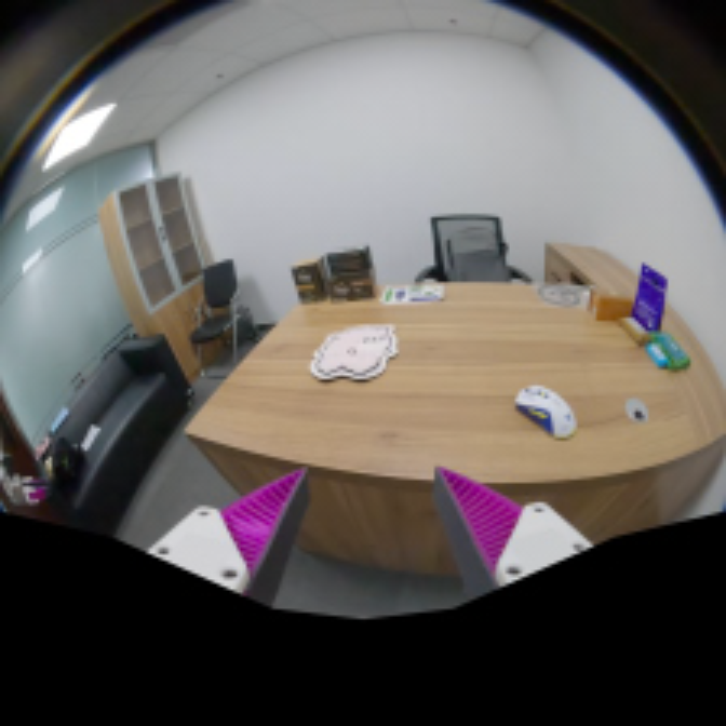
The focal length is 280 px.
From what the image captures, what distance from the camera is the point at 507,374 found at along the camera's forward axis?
19.92 inches

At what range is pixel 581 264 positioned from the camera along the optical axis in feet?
3.138

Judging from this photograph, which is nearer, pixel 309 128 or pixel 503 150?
pixel 503 150

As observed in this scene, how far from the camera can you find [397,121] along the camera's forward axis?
1344mm

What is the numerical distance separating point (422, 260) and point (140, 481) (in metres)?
2.500

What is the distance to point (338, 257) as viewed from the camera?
874mm

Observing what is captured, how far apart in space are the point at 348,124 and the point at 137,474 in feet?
8.919

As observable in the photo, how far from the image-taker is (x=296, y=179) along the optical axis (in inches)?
69.66

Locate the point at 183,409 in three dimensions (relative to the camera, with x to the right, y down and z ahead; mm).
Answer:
(-1317, 348, 1747)

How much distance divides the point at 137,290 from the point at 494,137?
107.79 inches

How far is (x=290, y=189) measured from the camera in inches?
72.12

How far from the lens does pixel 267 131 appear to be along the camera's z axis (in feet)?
5.022

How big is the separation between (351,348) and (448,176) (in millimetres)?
1566

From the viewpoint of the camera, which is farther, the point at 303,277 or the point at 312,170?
the point at 312,170

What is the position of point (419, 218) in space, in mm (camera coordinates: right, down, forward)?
(387, -988, 1754)

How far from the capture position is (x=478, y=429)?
0.415 meters

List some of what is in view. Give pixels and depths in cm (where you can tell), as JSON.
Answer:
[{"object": "black sofa", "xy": [98, 422]}, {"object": "black office chair", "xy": [474, 247], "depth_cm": 134.2}, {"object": "wooden cabinet", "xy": [153, 241], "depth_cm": 165.6}, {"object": "white computer mouse", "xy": [546, 409], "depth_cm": 37.7}, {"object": "wooden conference table", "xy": [439, 432], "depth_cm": 43.0}, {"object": "purple box", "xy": [649, 296]}]

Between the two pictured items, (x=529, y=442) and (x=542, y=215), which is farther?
(x=542, y=215)
